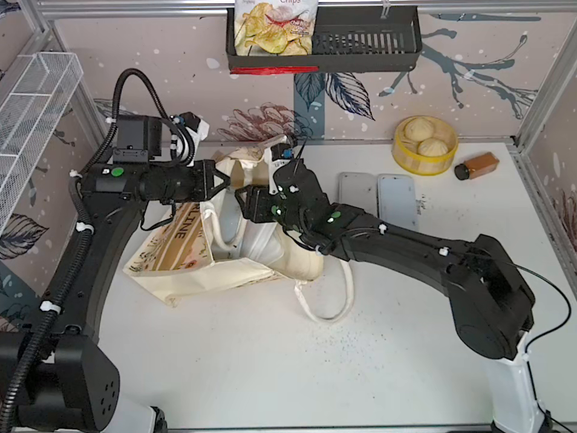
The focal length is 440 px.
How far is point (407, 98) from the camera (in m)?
1.179
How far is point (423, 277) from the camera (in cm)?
57.1
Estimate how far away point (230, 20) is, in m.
0.904
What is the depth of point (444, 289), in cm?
51.7
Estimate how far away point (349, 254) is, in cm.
66.1
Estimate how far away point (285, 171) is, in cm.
72.3
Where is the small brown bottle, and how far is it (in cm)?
(486, 164), 114.7 cm
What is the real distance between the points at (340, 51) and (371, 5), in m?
0.160
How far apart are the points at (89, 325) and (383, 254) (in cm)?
37.9
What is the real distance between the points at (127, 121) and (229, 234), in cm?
34.5
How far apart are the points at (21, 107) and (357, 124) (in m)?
0.806
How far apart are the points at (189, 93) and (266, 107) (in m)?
0.207
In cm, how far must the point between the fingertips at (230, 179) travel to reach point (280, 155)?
10.1
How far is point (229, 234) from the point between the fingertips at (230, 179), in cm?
14.1
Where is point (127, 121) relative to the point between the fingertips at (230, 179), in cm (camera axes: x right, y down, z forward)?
-12.0, -8.2, -17.9
